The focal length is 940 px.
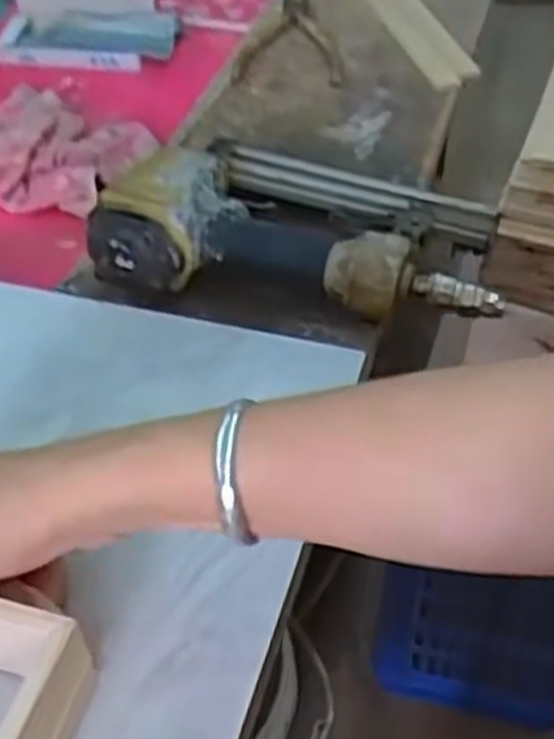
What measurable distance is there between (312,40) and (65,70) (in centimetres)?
21.4

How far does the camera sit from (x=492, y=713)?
1113 mm

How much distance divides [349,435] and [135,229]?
0.922ft

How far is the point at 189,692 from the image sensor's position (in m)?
0.421

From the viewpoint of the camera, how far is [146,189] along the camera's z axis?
23.54 inches

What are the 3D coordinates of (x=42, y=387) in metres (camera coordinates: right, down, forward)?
(-0.131, 0.011, 0.545)

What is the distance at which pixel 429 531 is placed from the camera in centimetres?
34.5

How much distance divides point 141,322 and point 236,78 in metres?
0.324

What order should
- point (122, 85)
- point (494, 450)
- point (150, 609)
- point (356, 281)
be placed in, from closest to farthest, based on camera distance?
1. point (494, 450)
2. point (150, 609)
3. point (356, 281)
4. point (122, 85)

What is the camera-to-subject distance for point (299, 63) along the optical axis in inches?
32.98

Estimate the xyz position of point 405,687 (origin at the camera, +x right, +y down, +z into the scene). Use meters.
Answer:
(0.159, 0.395, 1.131)

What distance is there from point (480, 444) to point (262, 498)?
9.1 cm

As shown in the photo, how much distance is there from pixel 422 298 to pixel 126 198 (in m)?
0.189

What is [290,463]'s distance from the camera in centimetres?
36.0

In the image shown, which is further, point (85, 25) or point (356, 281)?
point (85, 25)

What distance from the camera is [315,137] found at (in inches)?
30.11

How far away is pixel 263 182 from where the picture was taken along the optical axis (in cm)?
67.7

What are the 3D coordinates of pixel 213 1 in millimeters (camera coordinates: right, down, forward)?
(-58, -349, 948)

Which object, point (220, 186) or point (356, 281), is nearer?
point (356, 281)

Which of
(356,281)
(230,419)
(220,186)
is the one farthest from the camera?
(220,186)

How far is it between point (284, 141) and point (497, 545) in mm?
498

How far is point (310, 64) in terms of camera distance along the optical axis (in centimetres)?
83.7
